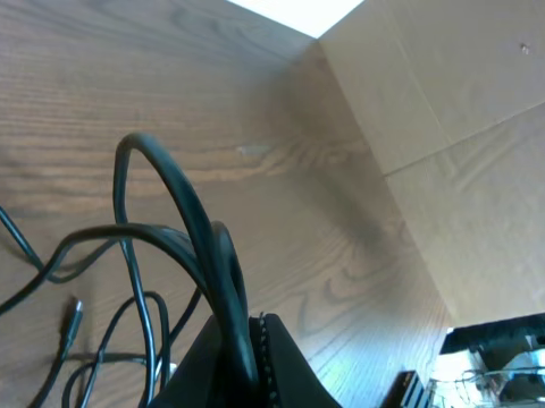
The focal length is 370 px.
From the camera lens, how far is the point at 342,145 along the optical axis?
0.831 meters

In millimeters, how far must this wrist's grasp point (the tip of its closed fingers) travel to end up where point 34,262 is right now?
239

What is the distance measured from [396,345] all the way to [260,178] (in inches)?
15.44

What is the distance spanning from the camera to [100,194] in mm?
328

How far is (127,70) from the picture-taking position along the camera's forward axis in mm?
413

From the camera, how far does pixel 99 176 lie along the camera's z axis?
13.15 inches

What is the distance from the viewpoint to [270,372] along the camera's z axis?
69 mm

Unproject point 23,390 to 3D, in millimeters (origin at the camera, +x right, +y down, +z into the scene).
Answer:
(-164, 123, 229)

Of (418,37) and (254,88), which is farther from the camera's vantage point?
(418,37)

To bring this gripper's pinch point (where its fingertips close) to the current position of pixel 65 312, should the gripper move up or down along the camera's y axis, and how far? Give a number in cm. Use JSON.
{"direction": "down", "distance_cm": 4.9}

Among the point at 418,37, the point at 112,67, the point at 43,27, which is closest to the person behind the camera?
the point at 43,27

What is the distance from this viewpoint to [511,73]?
78.7 centimetres

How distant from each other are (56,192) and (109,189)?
0.050 metres

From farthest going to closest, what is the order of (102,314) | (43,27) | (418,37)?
1. (418,37)
2. (43,27)
3. (102,314)

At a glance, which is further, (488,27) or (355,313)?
(488,27)

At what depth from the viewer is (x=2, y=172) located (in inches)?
10.57

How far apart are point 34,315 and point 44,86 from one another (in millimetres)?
207

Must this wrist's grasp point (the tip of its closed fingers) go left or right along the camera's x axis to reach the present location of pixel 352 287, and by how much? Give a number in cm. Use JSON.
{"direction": "right", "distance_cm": 13.9}

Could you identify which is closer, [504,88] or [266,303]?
[266,303]

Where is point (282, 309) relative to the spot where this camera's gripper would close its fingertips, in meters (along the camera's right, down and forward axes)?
(0.019, 0.099, 0.369)

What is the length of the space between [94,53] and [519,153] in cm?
82.7

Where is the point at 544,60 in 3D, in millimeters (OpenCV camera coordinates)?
(529, -281, 757)

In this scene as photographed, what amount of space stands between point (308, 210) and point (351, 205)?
0.168 metres

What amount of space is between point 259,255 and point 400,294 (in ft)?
1.375

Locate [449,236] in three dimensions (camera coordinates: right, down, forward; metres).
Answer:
(0.419, 0.077, 0.911)

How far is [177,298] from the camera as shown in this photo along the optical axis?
1.149 ft

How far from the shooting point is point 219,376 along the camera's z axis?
0.069 metres
